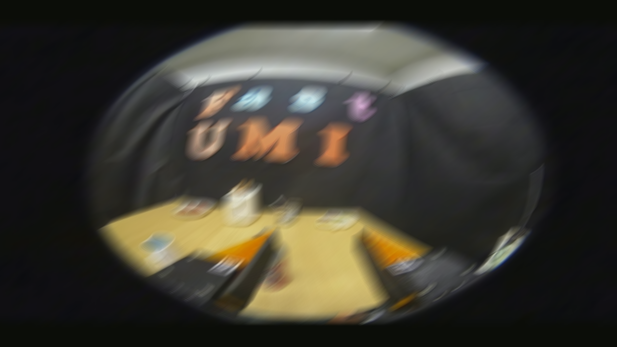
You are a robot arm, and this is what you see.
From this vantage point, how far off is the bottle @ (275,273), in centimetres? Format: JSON {"answer_cm": 23.9}
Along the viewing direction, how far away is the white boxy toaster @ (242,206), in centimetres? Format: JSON {"answer_cm": 63.6}
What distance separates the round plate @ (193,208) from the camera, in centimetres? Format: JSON {"answer_cm": 66.9}
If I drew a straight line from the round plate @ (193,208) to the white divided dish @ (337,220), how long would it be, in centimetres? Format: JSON {"answer_cm": 81.1}
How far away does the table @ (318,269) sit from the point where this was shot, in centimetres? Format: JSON {"answer_cm": 34.9}
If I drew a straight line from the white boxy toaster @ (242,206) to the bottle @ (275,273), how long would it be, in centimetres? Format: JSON {"answer_cm": 47.1}
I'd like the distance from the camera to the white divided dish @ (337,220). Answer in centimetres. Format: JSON {"answer_cm": 74.9}
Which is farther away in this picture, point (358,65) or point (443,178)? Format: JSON {"answer": "point (358,65)"}
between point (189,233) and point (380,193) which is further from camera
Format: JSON {"answer": "point (380,193)"}
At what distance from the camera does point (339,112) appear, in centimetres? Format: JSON {"answer_cm": 99.4}
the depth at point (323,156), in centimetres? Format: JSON {"answer_cm": 96.9}
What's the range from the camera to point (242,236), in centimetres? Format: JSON {"answer_cm": 51.1}
